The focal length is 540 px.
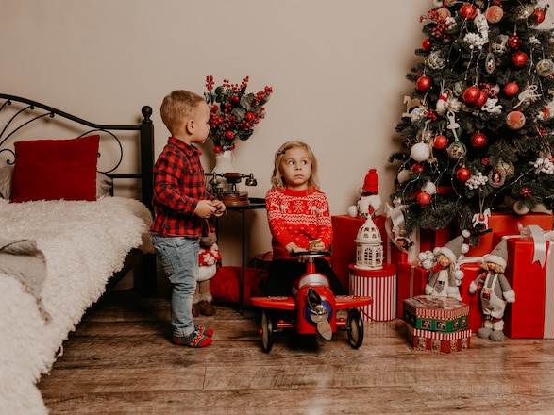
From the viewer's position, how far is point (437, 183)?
8.80ft

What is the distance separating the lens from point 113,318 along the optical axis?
270 centimetres

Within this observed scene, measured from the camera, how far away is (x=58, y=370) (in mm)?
2020

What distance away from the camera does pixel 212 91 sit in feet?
10.4

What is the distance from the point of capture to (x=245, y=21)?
3.18m

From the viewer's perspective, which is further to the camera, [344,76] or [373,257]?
[344,76]

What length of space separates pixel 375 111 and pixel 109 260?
1863 mm

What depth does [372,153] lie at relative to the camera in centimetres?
329

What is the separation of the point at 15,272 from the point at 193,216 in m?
0.96

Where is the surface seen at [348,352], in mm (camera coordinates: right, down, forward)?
(293, 592, 2226)

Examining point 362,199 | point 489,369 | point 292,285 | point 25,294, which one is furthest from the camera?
point 362,199

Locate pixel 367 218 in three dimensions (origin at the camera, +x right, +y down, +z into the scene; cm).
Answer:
(46, 5, 274)

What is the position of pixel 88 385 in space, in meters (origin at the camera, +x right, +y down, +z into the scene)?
(-0.66, 0.62, 1.89)

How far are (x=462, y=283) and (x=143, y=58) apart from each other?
2138mm

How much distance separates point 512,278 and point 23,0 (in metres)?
3.01

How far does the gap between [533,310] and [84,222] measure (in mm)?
1966

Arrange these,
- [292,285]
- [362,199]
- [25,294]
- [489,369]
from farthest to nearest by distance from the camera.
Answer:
[362,199]
[292,285]
[489,369]
[25,294]

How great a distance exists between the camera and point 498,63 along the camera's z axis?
2.56m

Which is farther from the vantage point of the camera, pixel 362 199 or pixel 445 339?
pixel 362 199

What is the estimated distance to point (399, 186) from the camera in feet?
9.46

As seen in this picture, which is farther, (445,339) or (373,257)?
(373,257)

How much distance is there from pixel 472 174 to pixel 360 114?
0.93 meters

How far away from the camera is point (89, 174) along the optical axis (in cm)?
287
